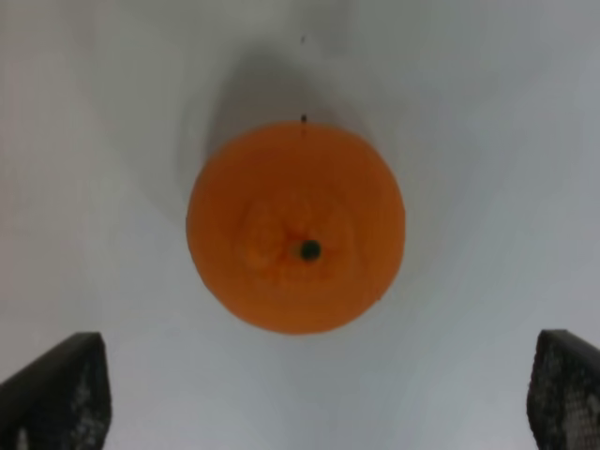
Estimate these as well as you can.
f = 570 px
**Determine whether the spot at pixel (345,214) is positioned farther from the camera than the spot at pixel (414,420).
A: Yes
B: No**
B

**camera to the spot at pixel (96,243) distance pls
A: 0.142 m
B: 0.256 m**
B

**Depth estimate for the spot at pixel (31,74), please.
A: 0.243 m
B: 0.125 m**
A

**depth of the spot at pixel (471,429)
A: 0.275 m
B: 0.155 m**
A

